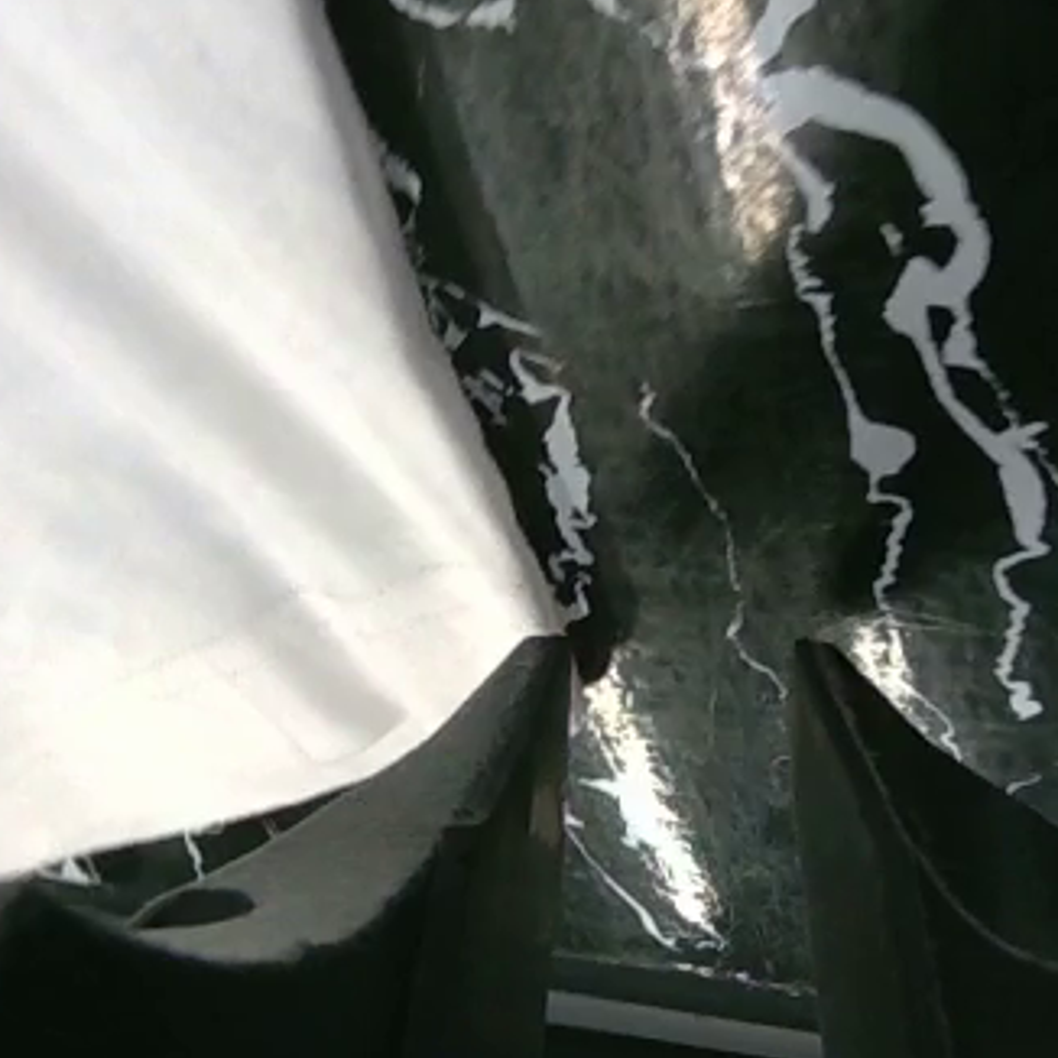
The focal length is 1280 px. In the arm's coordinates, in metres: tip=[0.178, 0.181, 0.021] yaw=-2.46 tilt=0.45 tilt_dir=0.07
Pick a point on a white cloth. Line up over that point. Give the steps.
White cloth: pixel (76, 511)
Spot straight below the gripper: (718, 602)
Gap right in the picture ~ -0.097 m
Gap up in the picture ~ -0.005 m (measured parallel to the ground, though from here the point appears above the landing spot)
Picture right, in the arm's axes = (cos(yaw), sin(yaw)) = (cos(-2.46), sin(-2.46)) = (-0.777, -0.630)
Picture up, in the arm's axes = (-sin(yaw), cos(yaw)) = (0.630, -0.777)
Move = gap right * picture right + gap up * picture up = -0.097 * (-0.777, -0.630) + (-0.005) * (0.630, -0.777) = (0.072, 0.065) m
New position = tip + move = (0.178, 0.181) + (0.072, 0.065) = (0.250, 0.246) m
Length of the move = sqrt(0.072**2 + 0.065**2) = 0.097 m
Lined up before the move (within 0.02 m)? 0.097 >= 0.02, so no
